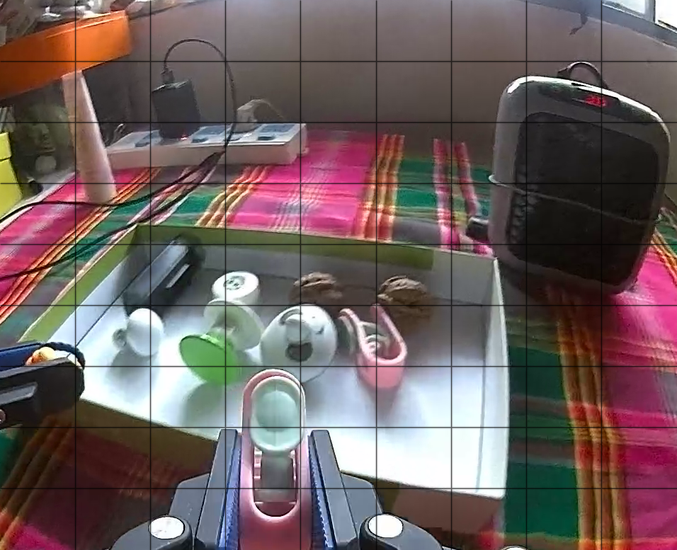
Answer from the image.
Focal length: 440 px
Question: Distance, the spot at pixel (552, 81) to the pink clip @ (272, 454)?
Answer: approx 0.25 meters

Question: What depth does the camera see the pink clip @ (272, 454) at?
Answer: Roughly 0.10 meters.

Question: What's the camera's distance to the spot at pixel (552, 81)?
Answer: Around 0.22 meters.

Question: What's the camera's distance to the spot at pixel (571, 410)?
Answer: The camera is 0.19 meters from the spot at pixel (571, 410).

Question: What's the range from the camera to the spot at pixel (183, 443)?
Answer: The spot at pixel (183, 443) sits about 0.15 meters away.

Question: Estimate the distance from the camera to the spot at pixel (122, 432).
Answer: About 0.16 meters from the camera.

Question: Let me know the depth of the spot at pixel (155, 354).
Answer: Roughly 0.23 meters from the viewpoint.

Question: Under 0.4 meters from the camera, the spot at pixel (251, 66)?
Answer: no

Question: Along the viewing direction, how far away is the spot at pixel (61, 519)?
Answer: Its depth is about 0.14 meters.

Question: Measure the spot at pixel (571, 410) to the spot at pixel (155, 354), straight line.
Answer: Straight line: 0.23 meters.

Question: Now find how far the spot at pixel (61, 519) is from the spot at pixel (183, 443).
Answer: Just about 0.08 meters.

